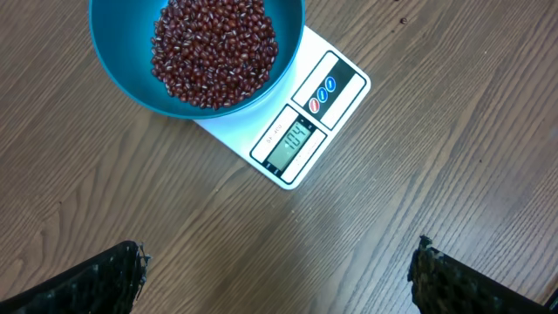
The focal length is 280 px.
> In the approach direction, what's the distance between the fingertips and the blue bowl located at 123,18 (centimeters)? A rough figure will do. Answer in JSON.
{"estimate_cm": 21}
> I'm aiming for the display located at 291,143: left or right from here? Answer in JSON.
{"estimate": "right"}
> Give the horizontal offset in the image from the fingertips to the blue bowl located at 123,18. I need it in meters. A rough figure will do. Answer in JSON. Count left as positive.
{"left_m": 0.14}
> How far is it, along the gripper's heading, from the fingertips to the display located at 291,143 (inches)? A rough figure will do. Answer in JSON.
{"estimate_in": 8}
